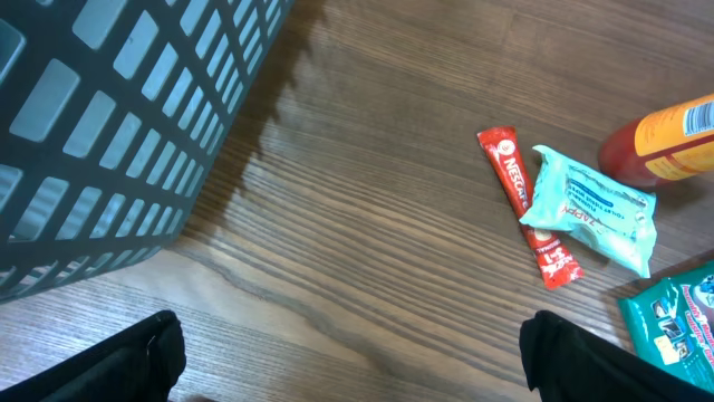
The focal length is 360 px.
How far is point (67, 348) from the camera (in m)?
0.295
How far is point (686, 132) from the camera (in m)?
0.261
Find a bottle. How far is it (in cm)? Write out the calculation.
Position in the image: (658, 151)
Edges: (651, 114), (671, 180)
Size in the image = sqrt((671 - 651)**2 + (180 - 114)**2) = 69 px
Physical size ~ 5.7 cm
Depth = focal length * physical size / size in the image = 360 * 5.7 / 69 = 29.7 cm
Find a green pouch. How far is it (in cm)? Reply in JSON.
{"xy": [667, 313], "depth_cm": 31.3}
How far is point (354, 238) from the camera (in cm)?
32.2
